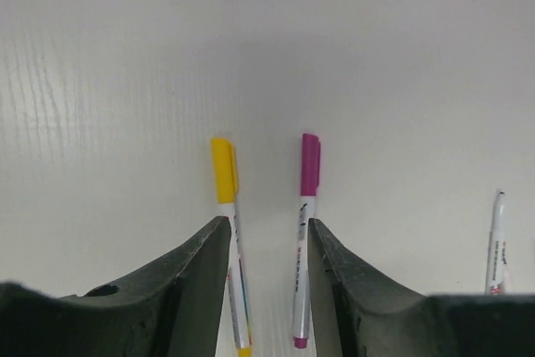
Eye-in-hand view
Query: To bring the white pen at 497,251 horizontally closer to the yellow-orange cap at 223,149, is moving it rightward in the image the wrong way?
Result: yes
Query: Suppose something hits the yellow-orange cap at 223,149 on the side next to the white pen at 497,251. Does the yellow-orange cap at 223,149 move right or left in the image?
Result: left
